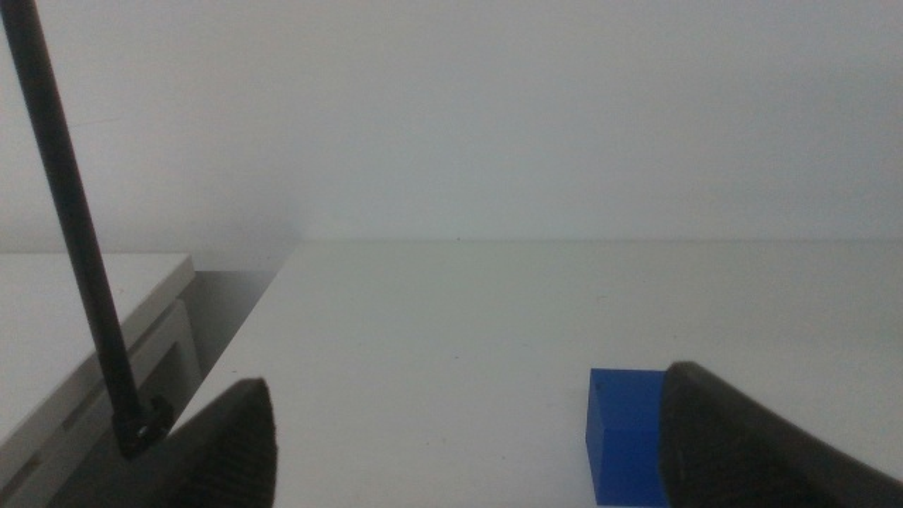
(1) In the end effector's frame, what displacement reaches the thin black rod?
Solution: Estimate: 255 mm left, 36 mm up and 298 mm forward.
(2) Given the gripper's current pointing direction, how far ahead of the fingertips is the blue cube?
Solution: Looks like 182 mm.
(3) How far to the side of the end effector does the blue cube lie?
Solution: Something like 86 mm right.
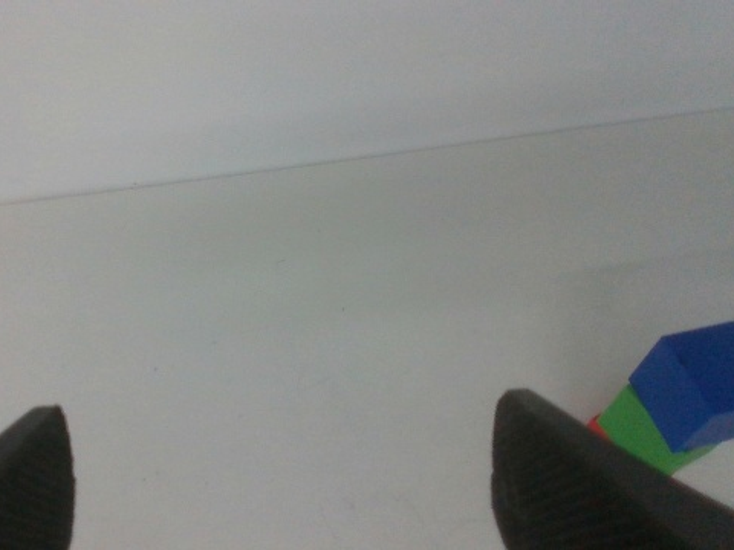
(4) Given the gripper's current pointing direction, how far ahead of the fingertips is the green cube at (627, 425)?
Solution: Looks like 266 mm.
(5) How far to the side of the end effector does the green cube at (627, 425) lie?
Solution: Something like 222 mm right.
